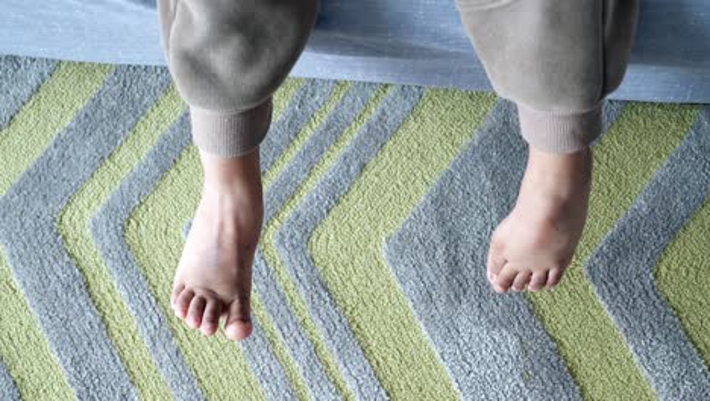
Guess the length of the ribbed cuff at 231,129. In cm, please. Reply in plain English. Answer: 6.3 cm.
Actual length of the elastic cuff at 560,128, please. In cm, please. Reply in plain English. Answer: It measures roughly 6.2 cm.
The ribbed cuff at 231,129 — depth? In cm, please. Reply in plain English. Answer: It's 108.6 cm away.
